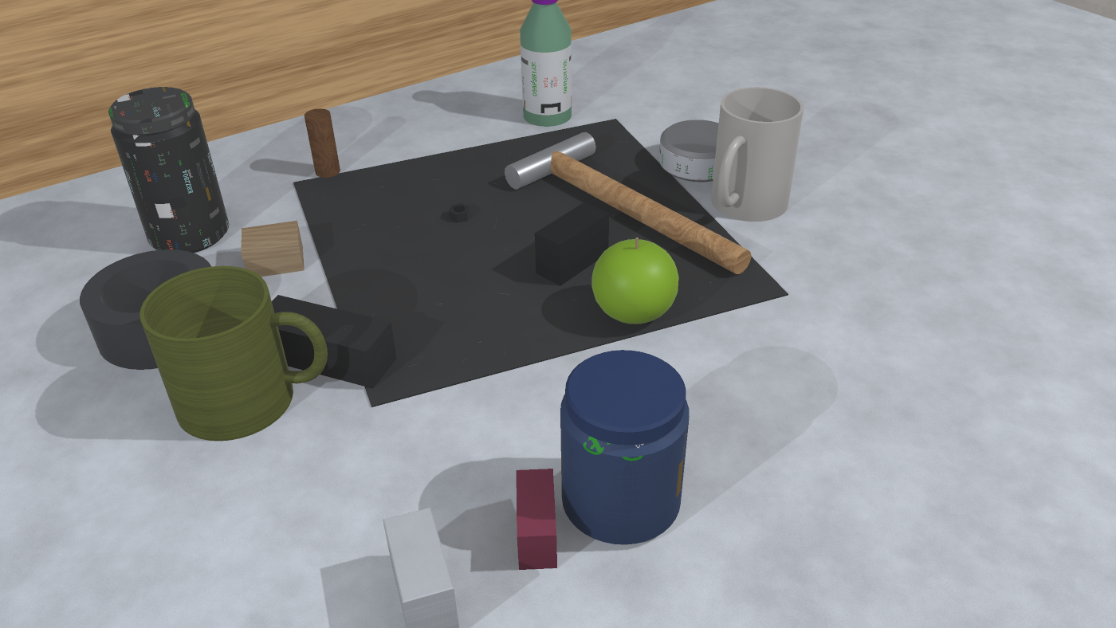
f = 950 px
- Tell me the distance from the viewpoint to the can located at x=689, y=150. [millimetres]
- Maybe 1008 millimetres.
- farther from camera: the mug located at x=229, y=363 than the block located at x=273, y=249?
- No
- Distance of the spot at x=513, y=166 from the lens, in millimetres?
- 1004 millimetres.
- what is distance between the spot at x=239, y=245 and the mug located at x=229, y=363
[millimetres]
- Approximately 284 millimetres.
- Could you estimate how far the spot at x=882, y=61 is from the camera, in millimetres?
- It's roughly 1268 millimetres from the lens.
- i need the depth for the spot at x=142, y=543
[millimetres]
- Close to 655 millimetres.
- Which is nearer in depth, the spot at x=1026, y=233 or the spot at x=892, y=339?
- The spot at x=892, y=339 is nearer.
- What's the 3D distance the spot at x=142, y=543 to the block located at x=273, y=249, in millimetres?
- About 318 millimetres, straight-line.
